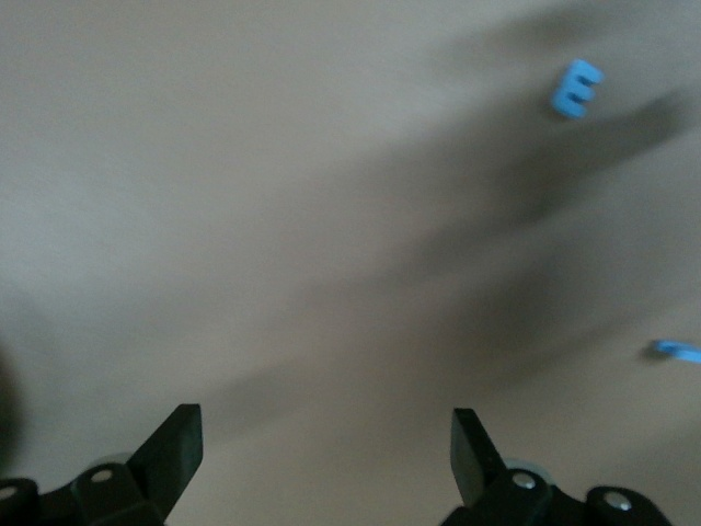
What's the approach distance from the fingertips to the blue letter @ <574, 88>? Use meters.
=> Roughly 0.165m ahead of the tips.
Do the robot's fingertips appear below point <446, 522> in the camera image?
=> No.
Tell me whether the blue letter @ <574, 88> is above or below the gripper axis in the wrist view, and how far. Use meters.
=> About 0.182m up.
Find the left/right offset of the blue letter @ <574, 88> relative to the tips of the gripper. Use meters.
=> Something like 0.174m right.
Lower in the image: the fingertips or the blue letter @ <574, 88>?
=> The fingertips are lower in the image.
